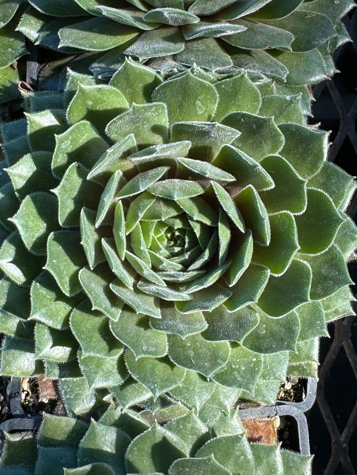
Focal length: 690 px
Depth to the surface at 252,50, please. 212 millimeters.
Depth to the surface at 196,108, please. 184 millimeters.
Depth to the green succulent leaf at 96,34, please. 210 millimeters.
